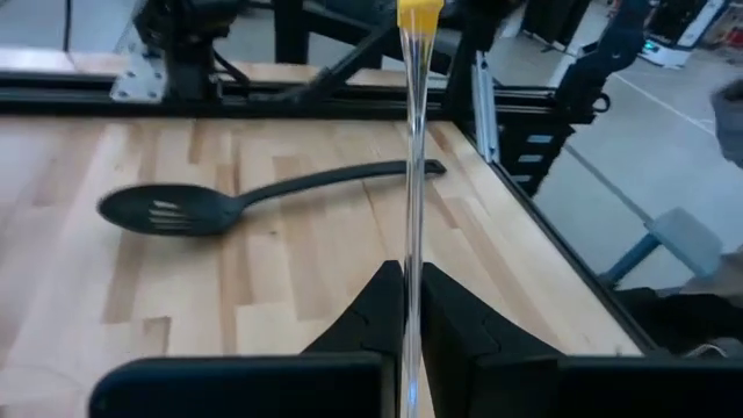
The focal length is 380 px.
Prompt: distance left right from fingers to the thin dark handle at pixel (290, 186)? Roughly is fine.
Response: 9 centimeters left to line up with the thin dark handle at pixel (290, 186).

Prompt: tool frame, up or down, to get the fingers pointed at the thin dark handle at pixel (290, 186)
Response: To aim directly at the thin dark handle at pixel (290, 186), the end effector must shift, in its own frame, down.

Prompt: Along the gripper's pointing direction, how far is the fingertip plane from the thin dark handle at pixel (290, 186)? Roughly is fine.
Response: I'd say 25 centimeters.

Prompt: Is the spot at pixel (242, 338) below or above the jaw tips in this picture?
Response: In the picture, the spot at pixel (242, 338) is below the jaw tips.

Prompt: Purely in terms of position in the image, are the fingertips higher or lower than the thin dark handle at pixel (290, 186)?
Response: In the image, the fingertips appear lower than the thin dark handle at pixel (290, 186).

